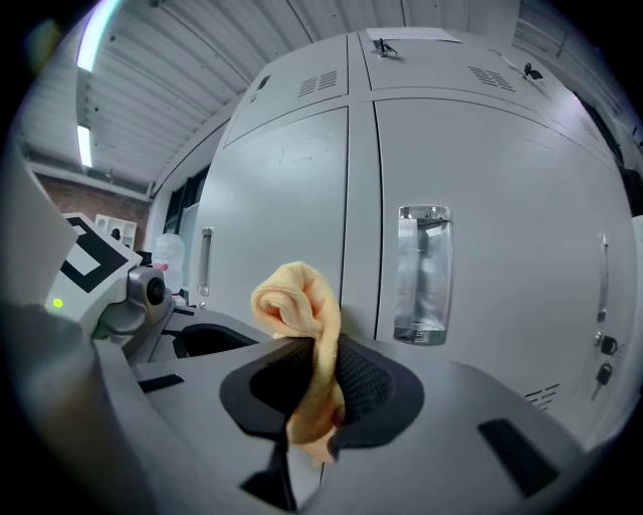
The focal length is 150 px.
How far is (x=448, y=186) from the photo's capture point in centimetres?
9.9

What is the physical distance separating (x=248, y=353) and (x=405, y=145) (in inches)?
7.97

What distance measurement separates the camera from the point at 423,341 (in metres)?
0.097

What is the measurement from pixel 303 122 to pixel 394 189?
6.29 inches

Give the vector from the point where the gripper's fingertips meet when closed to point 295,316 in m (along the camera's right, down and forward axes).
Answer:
(-0.011, -0.016, -0.015)

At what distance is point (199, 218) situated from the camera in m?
0.237

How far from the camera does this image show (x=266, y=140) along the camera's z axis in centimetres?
18.8

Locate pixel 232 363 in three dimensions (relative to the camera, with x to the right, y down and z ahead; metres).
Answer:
(-0.042, 0.048, 0.055)

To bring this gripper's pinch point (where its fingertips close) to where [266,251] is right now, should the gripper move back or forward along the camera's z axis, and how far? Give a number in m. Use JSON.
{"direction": "forward", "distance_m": 0.055}

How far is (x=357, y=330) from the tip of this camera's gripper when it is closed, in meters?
0.037

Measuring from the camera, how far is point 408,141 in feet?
0.373

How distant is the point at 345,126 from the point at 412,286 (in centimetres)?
18.0

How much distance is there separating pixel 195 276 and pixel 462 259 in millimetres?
361

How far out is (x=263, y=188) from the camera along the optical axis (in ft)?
0.572

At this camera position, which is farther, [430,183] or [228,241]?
[228,241]

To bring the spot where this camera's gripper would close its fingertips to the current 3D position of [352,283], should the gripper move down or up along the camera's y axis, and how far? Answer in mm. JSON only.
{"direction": "up", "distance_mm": 32}

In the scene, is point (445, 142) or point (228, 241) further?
point (228, 241)

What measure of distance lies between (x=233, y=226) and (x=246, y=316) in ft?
0.393

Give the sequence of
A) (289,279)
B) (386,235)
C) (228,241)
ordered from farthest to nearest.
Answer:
(228,241) → (386,235) → (289,279)

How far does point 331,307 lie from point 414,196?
0.110 meters

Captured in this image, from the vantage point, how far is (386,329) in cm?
10.9

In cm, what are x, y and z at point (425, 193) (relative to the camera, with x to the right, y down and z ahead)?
(8.4, -5.3, 10.7)

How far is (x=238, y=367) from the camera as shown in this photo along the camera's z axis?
5.4 centimetres

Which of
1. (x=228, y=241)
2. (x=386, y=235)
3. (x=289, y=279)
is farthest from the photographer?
(x=228, y=241)

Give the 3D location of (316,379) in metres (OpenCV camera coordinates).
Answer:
(-0.005, 0.089, 0.094)

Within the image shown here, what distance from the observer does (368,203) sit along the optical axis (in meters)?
0.124
